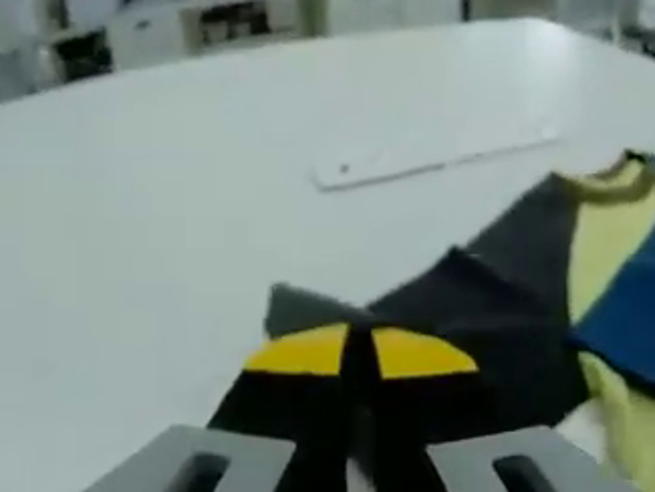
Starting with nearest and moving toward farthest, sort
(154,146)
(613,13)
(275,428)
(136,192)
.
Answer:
(275,428)
(136,192)
(154,146)
(613,13)

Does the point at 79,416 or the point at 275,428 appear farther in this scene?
the point at 79,416

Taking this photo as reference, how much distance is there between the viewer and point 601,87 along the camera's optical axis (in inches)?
20.81

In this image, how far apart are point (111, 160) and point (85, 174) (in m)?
0.040

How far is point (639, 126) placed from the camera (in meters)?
0.424

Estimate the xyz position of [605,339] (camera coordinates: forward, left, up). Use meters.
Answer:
(0.210, -0.159, -0.064)

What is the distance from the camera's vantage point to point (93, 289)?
0.305 meters

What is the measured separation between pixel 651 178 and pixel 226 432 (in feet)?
1.389

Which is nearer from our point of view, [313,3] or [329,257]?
[329,257]

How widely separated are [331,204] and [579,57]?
2.058ft

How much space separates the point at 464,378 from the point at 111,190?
435 millimetres

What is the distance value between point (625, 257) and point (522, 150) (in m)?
0.185

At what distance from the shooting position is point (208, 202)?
0.390 metres

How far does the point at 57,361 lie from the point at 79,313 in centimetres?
4.8

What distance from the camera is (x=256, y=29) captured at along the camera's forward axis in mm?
4242

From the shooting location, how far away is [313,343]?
11.1 cm

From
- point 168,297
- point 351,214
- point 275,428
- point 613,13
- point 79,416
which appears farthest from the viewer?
point 613,13

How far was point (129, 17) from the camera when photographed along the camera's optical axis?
1.746 meters

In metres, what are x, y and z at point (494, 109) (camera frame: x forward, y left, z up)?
(0.493, -0.212, 0.166)

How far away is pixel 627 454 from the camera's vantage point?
0.162 meters

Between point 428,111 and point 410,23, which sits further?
point 410,23

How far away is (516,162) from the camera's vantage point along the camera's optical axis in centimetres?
39.2

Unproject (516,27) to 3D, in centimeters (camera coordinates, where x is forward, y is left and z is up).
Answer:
(85.7, -45.8, 50.7)
